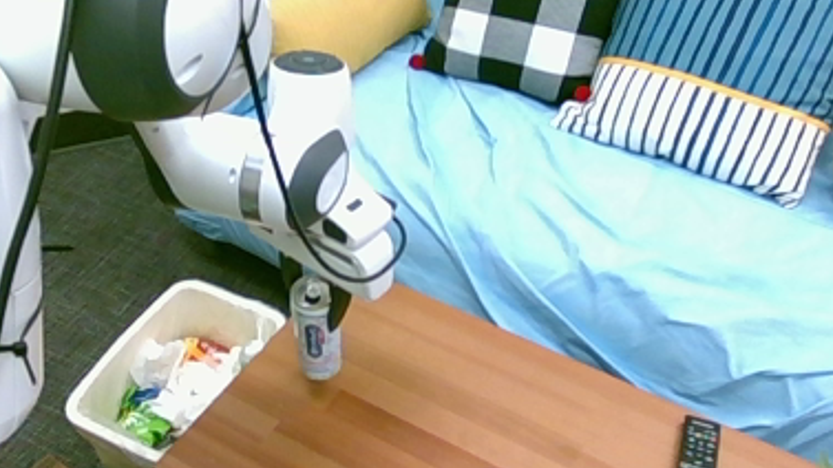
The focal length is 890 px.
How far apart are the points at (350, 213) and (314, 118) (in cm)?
12.7
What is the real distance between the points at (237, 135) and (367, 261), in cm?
19.8
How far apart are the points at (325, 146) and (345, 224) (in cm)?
11.4
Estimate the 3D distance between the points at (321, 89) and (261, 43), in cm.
22.9
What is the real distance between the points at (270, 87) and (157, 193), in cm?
14.5
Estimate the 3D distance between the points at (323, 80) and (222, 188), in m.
0.136
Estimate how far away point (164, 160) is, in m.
0.787
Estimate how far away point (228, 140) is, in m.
0.794
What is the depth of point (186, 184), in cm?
80.8
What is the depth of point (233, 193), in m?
0.796
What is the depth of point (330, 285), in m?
0.999
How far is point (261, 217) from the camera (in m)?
0.806
